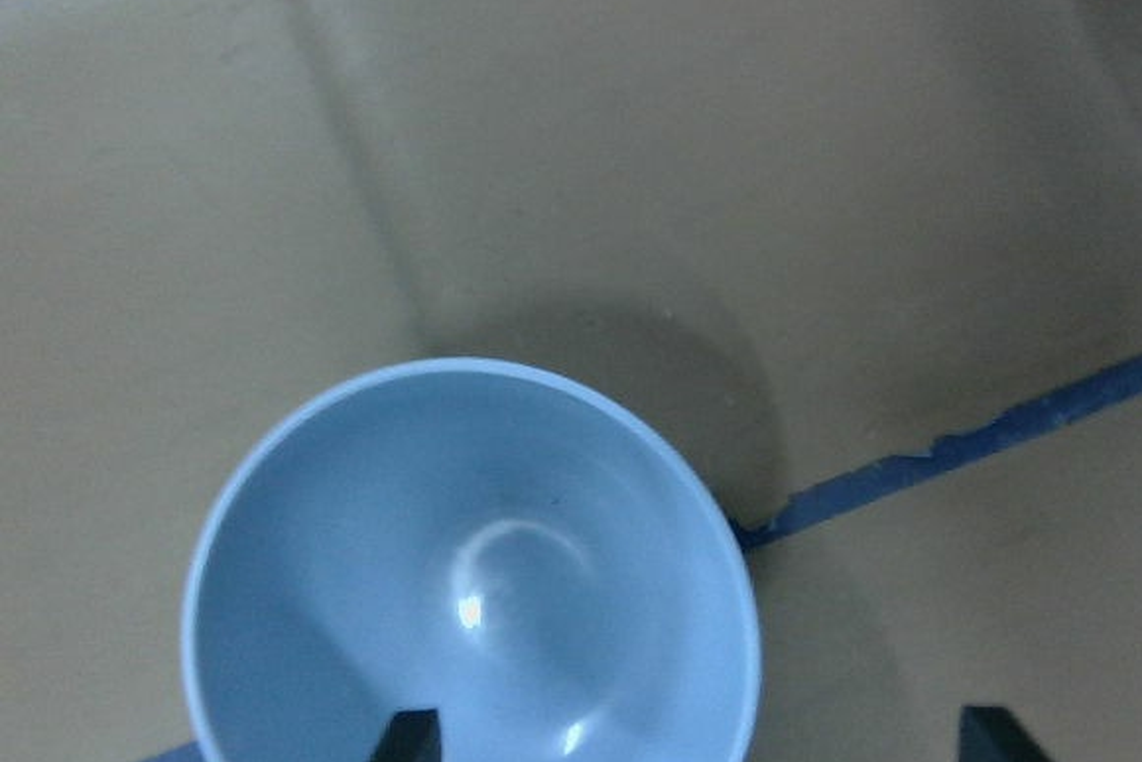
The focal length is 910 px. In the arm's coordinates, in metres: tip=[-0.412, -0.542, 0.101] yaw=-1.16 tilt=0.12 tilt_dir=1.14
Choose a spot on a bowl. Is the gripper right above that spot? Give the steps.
Bowl: pixel (461, 538)
Where the gripper would land: (707, 622)
Gap right in the picture ≈ -0.068 m
Gap up in the picture ≈ 0.017 m
Picture right, in the arm's axes = (cos(yaw), sin(yaw)) = (cos(-1.16), sin(-1.16)) = (0.399, -0.917)
Picture up, in the arm's axes = (-sin(yaw), cos(yaw)) = (0.917, 0.399)
Move = gap right × picture right + gap up × picture up = -0.068 × (0.399, -0.917) + 0.017 × (0.917, 0.399) = (-0.012, 0.069) m
New position = tip + move = (-0.412, -0.542) + (-0.012, 0.069) = (-0.424, -0.473) m
Length of the move = √((-0.012)² + 0.069²) = 0.070 m
Lined up (within 0.02 m)? 0.070 ≥ 0.02, so no
